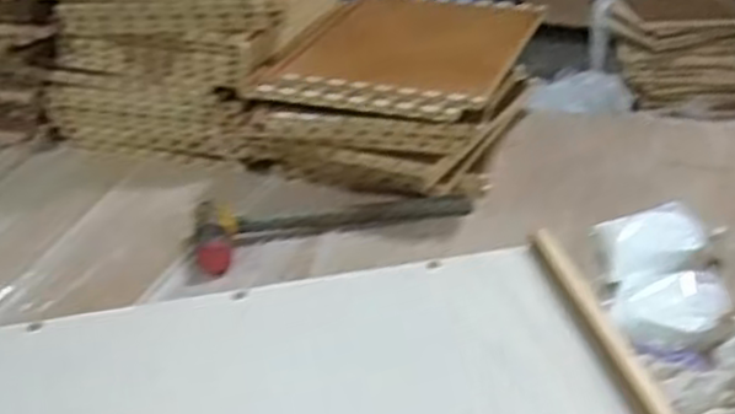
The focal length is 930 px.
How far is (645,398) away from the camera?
452 mm

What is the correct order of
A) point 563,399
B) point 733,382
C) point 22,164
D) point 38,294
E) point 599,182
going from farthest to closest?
point 22,164
point 599,182
point 38,294
point 733,382
point 563,399

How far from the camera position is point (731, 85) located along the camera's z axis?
275.8 centimetres

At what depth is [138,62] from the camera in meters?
1.214

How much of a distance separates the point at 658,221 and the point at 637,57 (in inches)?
71.64

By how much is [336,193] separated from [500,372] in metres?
0.688

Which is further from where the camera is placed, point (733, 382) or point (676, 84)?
point (676, 84)

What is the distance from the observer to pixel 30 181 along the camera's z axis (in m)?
1.229

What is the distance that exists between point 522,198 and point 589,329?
635 mm

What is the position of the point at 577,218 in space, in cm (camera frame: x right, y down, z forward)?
(24.2, 1.3, 106.9)

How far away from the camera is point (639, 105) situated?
2.764 metres

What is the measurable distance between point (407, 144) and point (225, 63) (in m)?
0.265

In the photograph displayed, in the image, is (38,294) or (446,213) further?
(446,213)

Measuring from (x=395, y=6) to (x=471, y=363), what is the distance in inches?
34.32

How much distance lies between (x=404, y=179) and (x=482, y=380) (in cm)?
64.1

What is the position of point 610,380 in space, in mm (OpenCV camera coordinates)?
(125, 89, 477)

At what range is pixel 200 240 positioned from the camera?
1050 mm

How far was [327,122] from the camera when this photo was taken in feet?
3.586

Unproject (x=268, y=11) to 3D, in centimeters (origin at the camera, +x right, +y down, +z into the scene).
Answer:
(-12.3, -24.3, 116.3)

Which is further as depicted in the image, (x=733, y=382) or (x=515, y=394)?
(x=733, y=382)

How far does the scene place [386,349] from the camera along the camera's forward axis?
0.508m

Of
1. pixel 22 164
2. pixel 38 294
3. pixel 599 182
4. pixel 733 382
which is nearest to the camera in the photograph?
pixel 733 382

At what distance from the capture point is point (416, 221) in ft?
3.743
